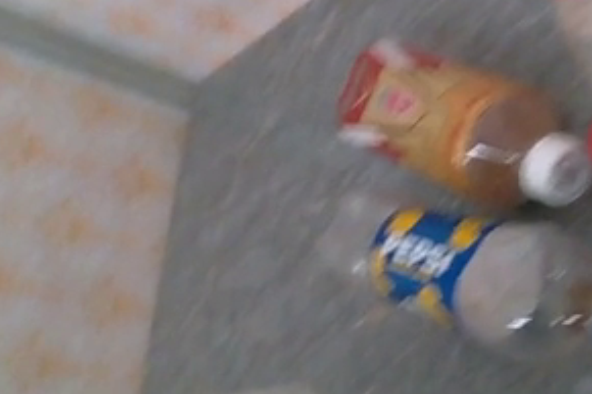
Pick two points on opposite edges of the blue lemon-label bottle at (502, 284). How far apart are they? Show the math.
Real size: about 6.2 cm
Opposite edges: (476, 340), (531, 224)
Size in the image = sqrt((531 - 476)^2 + (340 - 224)^2) = 128 px
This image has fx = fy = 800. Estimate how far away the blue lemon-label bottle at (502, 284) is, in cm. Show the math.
Distance from the camera = focal length * real size / size in the image = 800 * 6.2 / 128 = 38.8 cm
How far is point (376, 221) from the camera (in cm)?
45.9
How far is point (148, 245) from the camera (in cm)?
88.5
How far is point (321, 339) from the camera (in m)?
0.56
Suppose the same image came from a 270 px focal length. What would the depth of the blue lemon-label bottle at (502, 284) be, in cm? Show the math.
Distance from the camera = focal length * real size / size in the image = 270 * 6.2 / 128 = 13.1 cm
